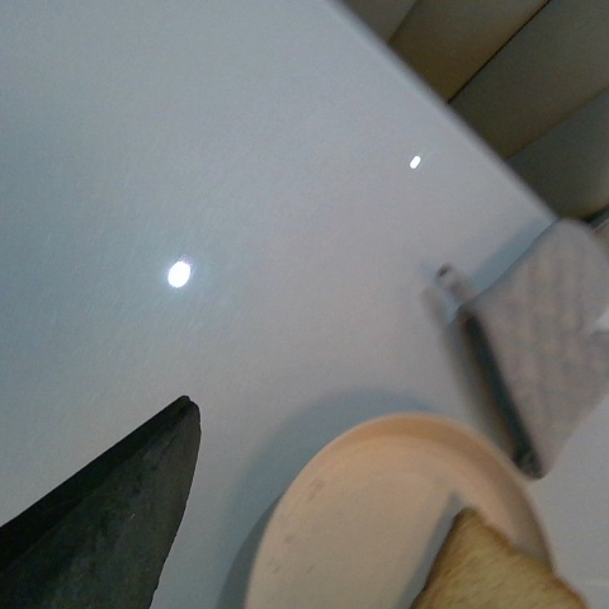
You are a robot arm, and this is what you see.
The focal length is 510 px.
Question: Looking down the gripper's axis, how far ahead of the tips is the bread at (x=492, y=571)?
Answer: 0.115 m

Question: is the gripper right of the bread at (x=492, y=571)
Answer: no

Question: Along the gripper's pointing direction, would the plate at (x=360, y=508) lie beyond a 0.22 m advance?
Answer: no

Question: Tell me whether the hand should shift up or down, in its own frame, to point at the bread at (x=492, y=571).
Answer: down

